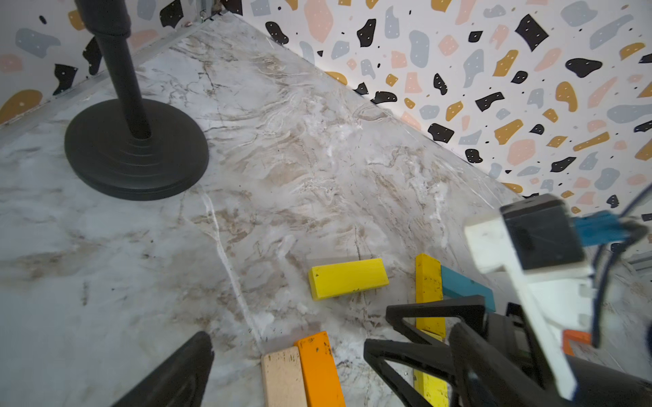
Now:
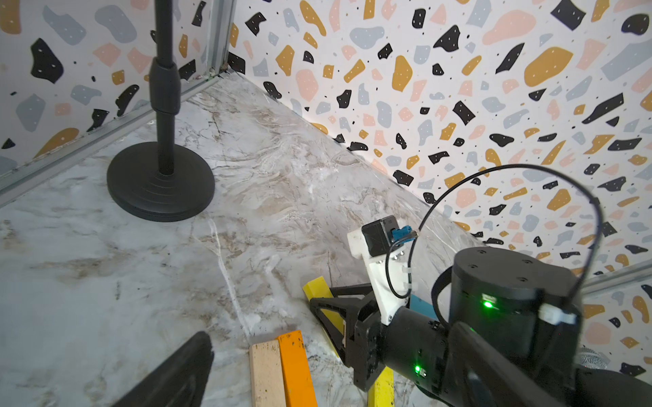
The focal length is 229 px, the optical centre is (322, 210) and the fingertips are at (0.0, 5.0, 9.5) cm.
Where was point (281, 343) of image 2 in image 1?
[301, 350]
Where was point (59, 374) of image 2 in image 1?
out of view
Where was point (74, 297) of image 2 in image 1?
[26, 305]
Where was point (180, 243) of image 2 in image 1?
[167, 226]
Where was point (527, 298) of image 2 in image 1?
out of view
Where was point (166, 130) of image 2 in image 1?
[121, 70]
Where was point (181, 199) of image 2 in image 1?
[164, 170]
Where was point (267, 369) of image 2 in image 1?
[284, 387]
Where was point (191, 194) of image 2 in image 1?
[177, 163]
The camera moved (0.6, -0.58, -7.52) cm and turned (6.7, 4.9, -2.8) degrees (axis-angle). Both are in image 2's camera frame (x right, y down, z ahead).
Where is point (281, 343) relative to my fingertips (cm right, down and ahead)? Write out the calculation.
Match in image 1: (301, 350)
Lens distortion: small
With the camera's turn undone = (301, 350) rotated by (-6.7, -4.9, 2.8) degrees = (270, 390)
Parallax in y = 390 - 343 = 47 px
Pixels from centre = 390 - 210 = 180 px
Depth = (focal length * move down - pixels from centre * move ahead) / parallax = (229 * (-0.58) - 180 * (-7.52)) / 47 = (-132.82 - (-1353.6)) / 47 = 1220.78 / 47 = 26.0 cm
Right of the camera ~ -4.6 cm
Down from the camera ~ 14.1 cm
Offset = (right, down, depth) - fingertips = (-4.6, 14.1, 26.0) - (0.0, 5.0, 9.5) = (-4.6, 9.1, 16.5) cm
Between the fingers? no
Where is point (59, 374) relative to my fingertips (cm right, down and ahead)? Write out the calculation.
Match in image 1: out of view, so can't triangulate
Depth by eye ~ 17.8 cm
Right of the camera ~ -20.5 cm
Down from the camera ~ 11.9 cm
Offset = (right, down, depth) - fingertips = (-20.5, 11.9, 17.8) - (0.0, 5.0, 9.5) = (-20.5, 6.9, 8.3) cm
Between the fingers? no
